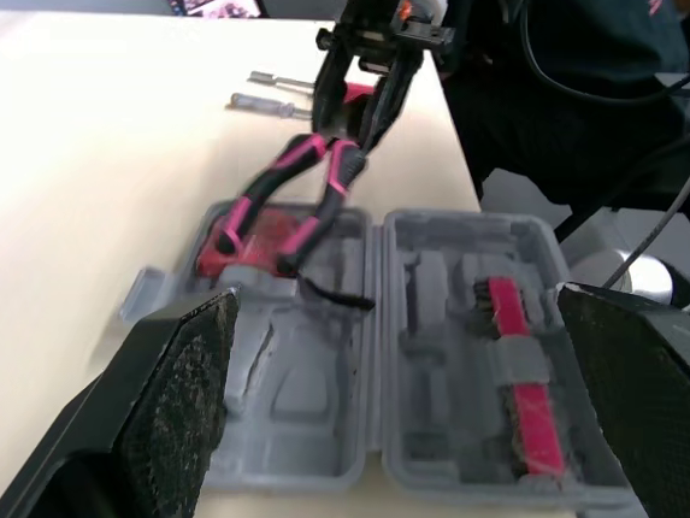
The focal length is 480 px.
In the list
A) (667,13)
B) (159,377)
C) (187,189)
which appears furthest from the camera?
(667,13)

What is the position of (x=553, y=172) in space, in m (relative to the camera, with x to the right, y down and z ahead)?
(0.391, -0.162, 0.882)

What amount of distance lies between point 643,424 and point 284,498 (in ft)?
0.560

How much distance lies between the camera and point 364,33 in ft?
0.866

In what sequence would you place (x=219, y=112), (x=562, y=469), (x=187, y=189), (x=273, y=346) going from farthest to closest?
(x=219, y=112), (x=187, y=189), (x=273, y=346), (x=562, y=469)

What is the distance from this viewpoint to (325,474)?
208 mm

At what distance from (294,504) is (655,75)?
842 mm

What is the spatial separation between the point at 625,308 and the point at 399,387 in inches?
6.81

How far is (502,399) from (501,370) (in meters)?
0.015

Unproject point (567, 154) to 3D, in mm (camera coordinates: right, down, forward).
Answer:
(402, -188, 847)

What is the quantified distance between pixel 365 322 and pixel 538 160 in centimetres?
73.8

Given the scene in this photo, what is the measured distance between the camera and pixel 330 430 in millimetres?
222

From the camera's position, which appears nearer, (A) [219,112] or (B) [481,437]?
(B) [481,437]

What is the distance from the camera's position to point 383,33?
0.262m

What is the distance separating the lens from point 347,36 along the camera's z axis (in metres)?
0.265

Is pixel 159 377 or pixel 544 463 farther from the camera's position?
pixel 544 463

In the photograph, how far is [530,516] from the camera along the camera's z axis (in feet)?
0.675

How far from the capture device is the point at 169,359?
0.069 m

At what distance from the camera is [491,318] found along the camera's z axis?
0.274 metres

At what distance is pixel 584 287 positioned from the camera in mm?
96

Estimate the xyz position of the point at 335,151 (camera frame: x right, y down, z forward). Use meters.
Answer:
(-0.005, -0.059, 0.262)

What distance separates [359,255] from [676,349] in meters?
0.237

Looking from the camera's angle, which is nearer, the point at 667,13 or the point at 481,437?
the point at 481,437
